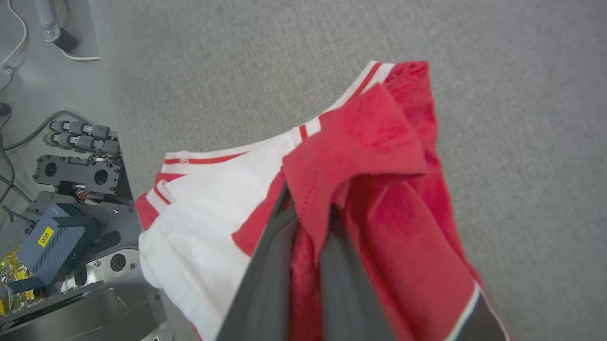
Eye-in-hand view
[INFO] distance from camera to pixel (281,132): 146 millimetres
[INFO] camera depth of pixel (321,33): 152 millimetres
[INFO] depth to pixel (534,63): 139 millimetres
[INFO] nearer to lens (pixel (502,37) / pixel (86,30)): Pixel (502,37)
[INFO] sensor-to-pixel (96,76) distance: 592 millimetres
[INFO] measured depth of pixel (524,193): 125 millimetres
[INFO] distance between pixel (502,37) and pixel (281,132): 155 millimetres
